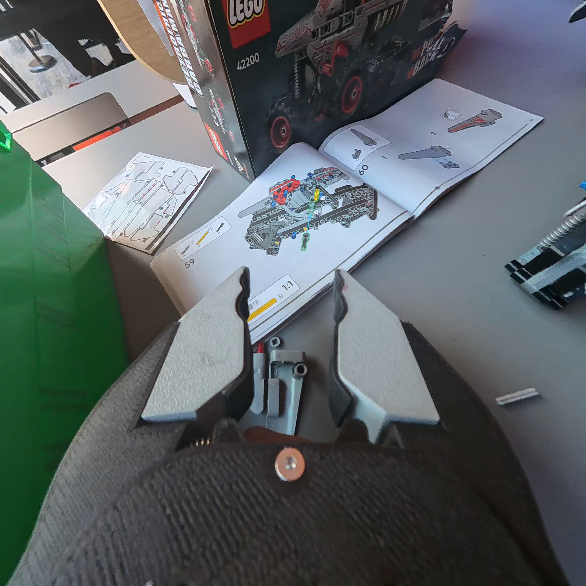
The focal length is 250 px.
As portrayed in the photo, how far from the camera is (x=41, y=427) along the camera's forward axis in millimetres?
95

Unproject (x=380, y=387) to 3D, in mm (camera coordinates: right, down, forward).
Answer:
(25, 27, 69)

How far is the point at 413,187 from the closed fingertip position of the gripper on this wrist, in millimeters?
142

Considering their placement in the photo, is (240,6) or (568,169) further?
(568,169)

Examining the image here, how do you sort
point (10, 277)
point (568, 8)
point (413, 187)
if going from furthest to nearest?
point (568, 8)
point (413, 187)
point (10, 277)

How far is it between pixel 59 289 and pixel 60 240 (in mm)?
47

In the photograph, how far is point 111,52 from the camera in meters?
1.60

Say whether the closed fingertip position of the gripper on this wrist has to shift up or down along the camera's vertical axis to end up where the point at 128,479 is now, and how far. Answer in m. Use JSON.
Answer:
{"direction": "down", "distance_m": 0.054}

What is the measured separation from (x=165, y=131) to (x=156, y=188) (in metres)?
0.10

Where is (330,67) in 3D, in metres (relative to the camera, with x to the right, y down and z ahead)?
(0.031, -0.185, 0.202)

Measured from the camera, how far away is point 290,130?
0.719ft

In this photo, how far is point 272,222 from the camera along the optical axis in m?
0.22

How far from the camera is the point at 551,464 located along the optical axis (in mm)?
135

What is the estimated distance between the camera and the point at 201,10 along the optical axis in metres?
0.14

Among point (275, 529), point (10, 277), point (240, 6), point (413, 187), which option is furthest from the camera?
point (413, 187)

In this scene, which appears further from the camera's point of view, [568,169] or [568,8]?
[568,8]

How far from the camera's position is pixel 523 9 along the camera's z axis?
34.2 cm

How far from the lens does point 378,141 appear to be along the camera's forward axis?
0.795 feet

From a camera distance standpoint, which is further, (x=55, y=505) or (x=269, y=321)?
(x=269, y=321)

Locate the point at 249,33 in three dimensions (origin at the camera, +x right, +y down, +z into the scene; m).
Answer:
(-0.027, -0.161, 0.152)

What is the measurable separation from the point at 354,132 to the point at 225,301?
242 mm

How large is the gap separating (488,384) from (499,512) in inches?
5.44

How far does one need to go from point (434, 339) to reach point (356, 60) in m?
0.24

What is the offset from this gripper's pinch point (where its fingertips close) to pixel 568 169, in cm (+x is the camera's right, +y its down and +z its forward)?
(24.5, -9.5, 6.6)

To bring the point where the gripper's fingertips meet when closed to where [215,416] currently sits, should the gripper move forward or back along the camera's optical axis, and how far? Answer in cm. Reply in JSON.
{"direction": "back", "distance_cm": 8.6}

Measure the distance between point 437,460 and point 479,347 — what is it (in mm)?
145

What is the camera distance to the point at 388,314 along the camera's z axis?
0.10 metres
